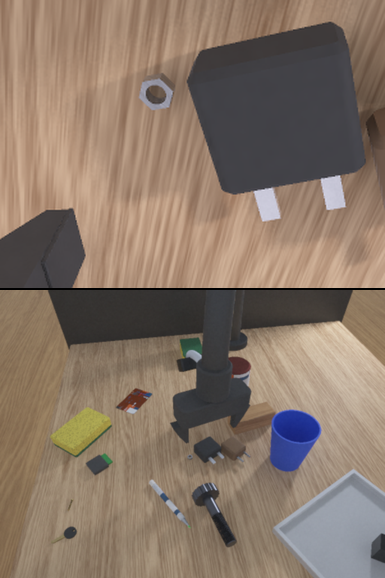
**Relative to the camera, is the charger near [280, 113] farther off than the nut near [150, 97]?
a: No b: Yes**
a: No

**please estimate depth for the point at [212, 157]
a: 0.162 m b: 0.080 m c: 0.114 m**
a: 0.162 m

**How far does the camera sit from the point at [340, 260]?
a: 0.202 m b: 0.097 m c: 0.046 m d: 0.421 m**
a: 0.202 m

